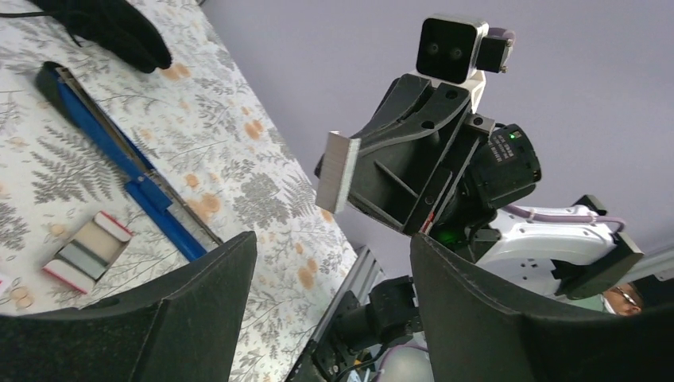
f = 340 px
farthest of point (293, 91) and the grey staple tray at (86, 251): Point (293, 91)
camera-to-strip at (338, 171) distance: 15 cm
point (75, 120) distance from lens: 35 cm
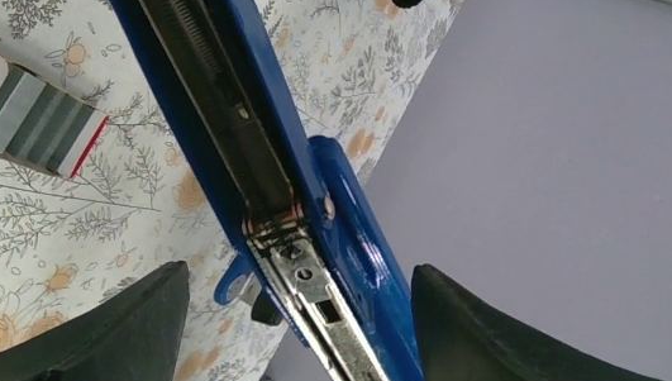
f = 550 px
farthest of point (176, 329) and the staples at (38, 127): The staples at (38, 127)
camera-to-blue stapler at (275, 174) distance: 13 cm
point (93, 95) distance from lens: 27 cm
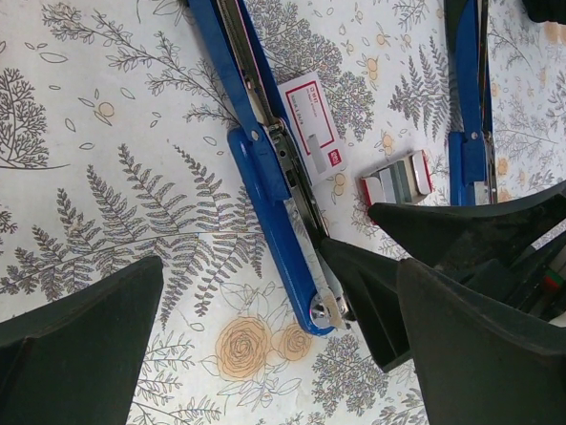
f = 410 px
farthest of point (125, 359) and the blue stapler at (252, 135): The blue stapler at (252, 135)
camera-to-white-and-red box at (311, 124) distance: 27 cm
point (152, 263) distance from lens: 14 cm
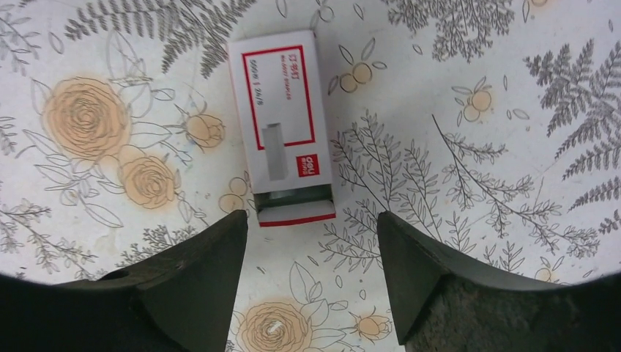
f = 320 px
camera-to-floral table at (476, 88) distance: 15 cm
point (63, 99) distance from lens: 15 cm
